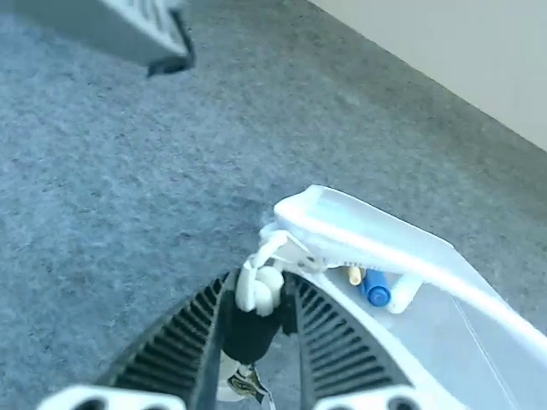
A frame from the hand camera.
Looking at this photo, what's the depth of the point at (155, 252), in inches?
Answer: approx. 10 inches
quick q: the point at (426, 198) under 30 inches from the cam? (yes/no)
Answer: yes
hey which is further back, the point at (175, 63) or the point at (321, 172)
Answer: the point at (321, 172)
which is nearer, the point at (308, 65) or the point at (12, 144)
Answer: the point at (12, 144)
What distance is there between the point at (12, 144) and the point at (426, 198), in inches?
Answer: approx. 13 inches
